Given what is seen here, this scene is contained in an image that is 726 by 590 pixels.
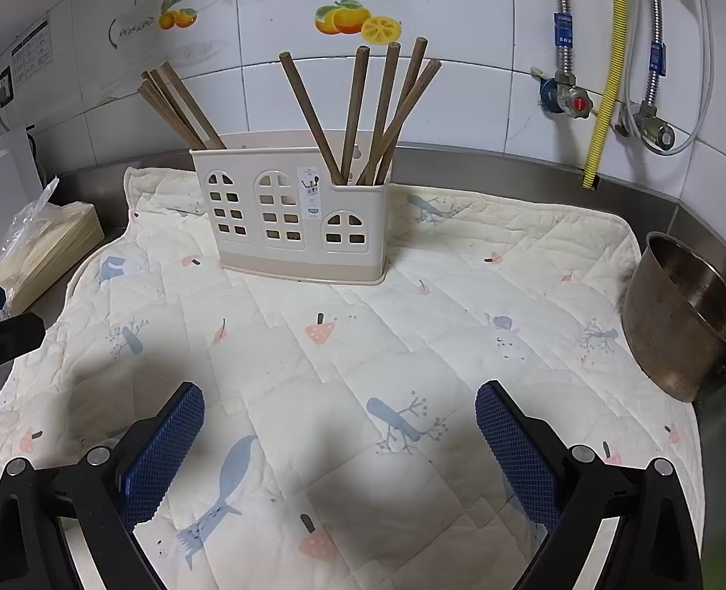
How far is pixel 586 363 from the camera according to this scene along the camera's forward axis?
259 millimetres

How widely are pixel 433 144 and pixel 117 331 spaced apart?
1.372 ft

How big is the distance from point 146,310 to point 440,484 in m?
0.322

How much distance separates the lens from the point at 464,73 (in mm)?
317

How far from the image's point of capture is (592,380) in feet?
0.800

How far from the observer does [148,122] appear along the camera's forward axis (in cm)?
38.9

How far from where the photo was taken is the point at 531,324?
30.1cm

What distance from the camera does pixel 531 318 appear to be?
0.307 meters

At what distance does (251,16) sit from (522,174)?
0.387 m

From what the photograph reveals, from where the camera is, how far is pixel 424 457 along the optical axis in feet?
0.667

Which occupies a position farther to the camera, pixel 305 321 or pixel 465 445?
pixel 305 321

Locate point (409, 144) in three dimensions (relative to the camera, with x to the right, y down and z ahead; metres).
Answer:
(0.058, -0.181, 0.378)

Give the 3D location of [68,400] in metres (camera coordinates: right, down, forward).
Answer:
(-0.265, 0.099, 0.209)

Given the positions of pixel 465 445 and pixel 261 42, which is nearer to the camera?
pixel 465 445

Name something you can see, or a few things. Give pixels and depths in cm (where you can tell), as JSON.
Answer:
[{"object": "cream utensil holder", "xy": [291, 219], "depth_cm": 30.8}, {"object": "yellow hose", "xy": [618, 40]}, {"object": "quilted mat", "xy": [339, 356], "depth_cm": 27.3}, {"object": "metal bowl", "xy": [685, 318]}]

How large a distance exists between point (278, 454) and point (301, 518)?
0.160ft

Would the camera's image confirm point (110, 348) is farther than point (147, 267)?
No

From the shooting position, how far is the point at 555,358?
0.267 m
